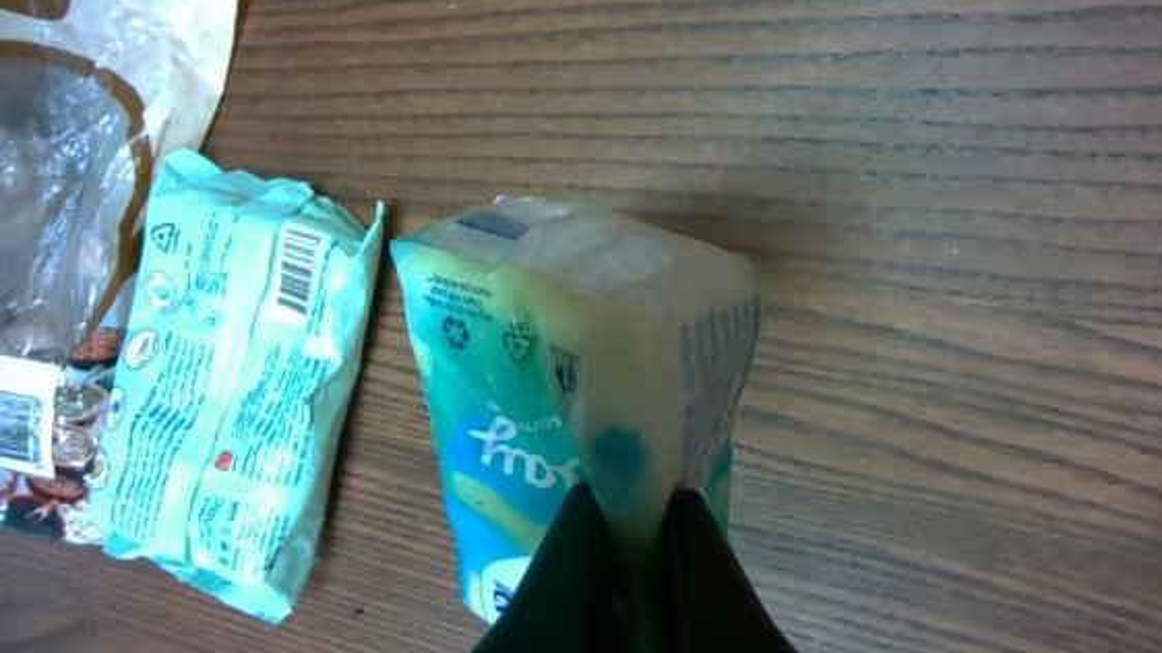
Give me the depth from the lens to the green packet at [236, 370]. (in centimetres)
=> 20 cm
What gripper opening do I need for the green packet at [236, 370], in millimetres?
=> 73 mm
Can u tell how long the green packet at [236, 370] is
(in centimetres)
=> 12 cm
